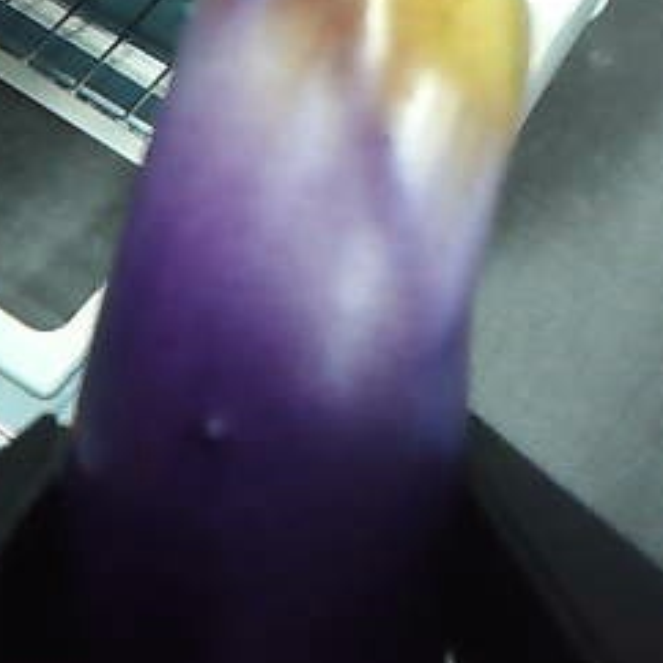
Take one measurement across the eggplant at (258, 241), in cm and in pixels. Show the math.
Physical span ~ 2.7 cm
Edges: (125, 224), (481, 270)
Span in the image = sqrt((481 - 125)**2 + (270 - 224)**2) = 359 px
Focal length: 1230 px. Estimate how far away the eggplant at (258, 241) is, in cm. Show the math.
Distance from the camera = focal length * physical span / span in the image = 1230 * 2.7 / 359 = 9.3 cm
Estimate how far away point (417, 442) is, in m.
0.090
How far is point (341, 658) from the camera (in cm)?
8.9
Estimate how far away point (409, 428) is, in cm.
8.9
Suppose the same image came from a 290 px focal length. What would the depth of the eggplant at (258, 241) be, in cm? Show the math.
Distance from the camera = focal length * physical span / span in the image = 290 * 2.7 / 359 = 2.2 cm
